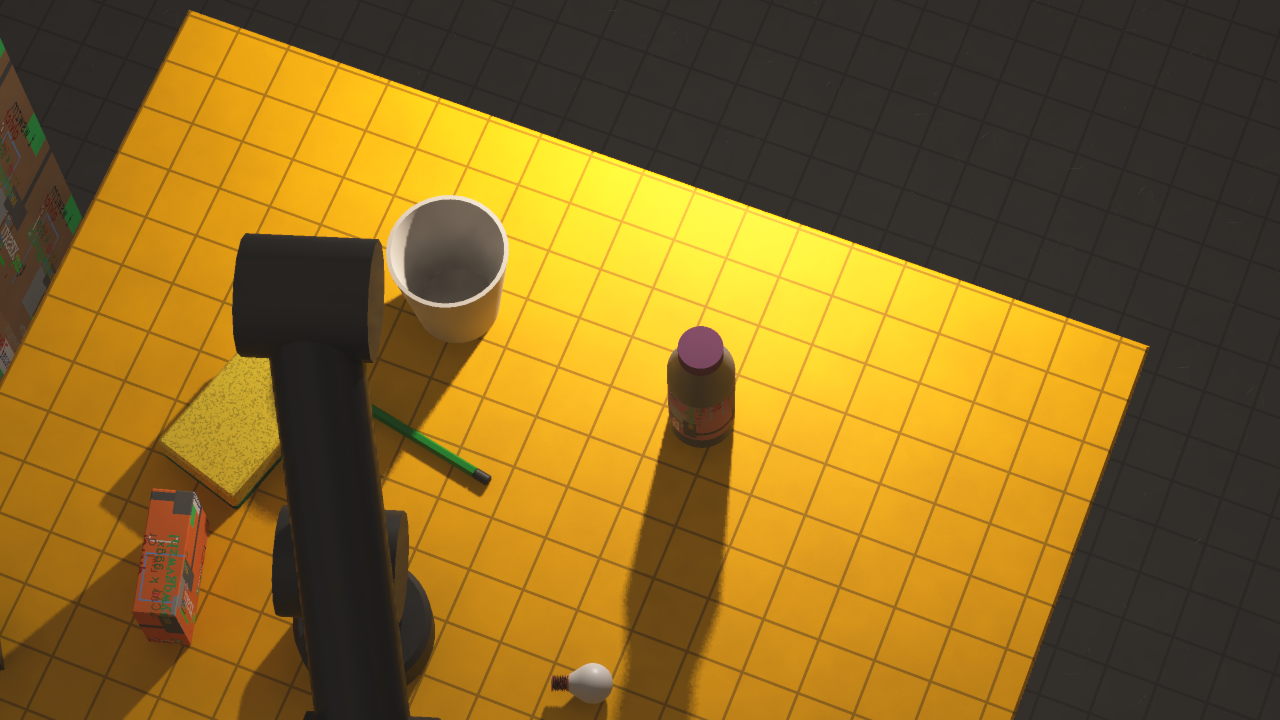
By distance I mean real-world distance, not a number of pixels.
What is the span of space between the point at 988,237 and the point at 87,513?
1084 mm

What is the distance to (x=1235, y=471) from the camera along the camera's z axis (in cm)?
285.2

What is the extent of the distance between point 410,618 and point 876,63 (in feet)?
3.632

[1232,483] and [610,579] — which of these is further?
[1232,483]

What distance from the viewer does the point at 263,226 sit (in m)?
2.228

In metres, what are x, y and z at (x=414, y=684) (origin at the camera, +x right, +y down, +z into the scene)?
(-0.151, 0.217, 2.100)

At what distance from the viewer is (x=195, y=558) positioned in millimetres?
2105

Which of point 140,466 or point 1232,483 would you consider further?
point 1232,483

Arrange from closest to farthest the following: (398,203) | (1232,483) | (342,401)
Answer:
(342,401) < (398,203) < (1232,483)

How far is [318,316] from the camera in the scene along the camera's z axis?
175.5 cm

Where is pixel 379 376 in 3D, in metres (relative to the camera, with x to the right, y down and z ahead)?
(-0.181, 0.011, 2.183)

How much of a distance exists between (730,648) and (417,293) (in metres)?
0.333

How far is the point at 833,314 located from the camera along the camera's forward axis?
219.2 centimetres

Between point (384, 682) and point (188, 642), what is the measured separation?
36.1cm

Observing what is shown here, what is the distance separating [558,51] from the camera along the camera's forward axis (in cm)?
302.9

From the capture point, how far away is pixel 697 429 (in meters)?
2.125

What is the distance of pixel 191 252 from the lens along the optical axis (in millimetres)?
2222
